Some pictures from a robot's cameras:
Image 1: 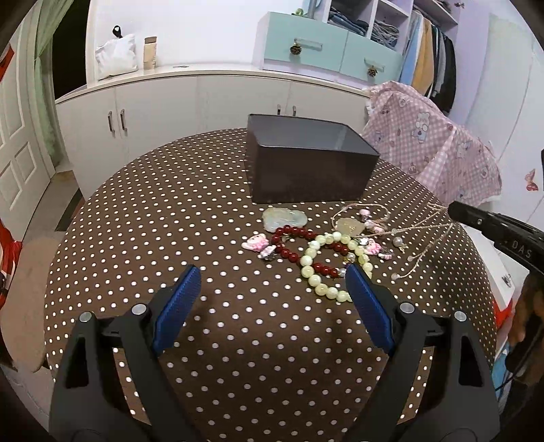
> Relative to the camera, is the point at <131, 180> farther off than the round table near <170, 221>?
Yes.
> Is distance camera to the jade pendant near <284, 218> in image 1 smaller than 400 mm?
Yes.
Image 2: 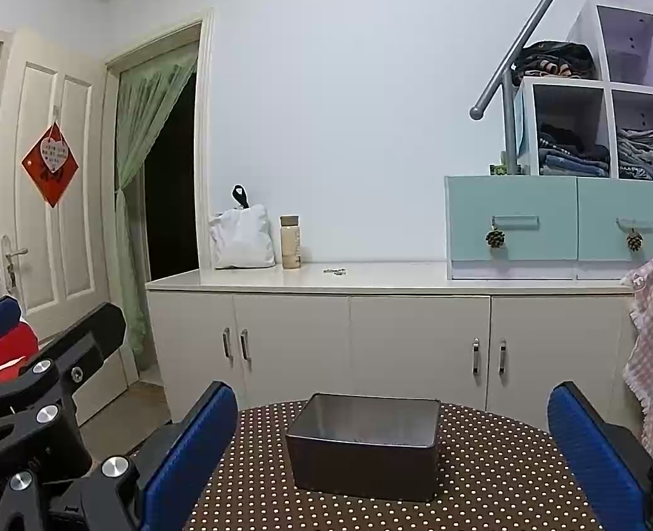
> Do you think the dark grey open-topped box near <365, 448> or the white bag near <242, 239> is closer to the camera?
I'd say the dark grey open-topped box.
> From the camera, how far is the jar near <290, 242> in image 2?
Somewhere near 1465 mm.
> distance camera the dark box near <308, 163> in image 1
About 200 mm.
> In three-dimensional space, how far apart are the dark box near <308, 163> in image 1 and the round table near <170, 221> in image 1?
Roughly 145 mm.
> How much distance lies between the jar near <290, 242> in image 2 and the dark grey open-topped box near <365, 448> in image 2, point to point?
Roughly 1182 mm.
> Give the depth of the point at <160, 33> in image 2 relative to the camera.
It's 1774 mm away.
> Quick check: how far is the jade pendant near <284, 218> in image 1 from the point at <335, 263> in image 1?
That's roughly 65 mm.
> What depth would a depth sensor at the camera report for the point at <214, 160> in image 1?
I'd say 273 mm.
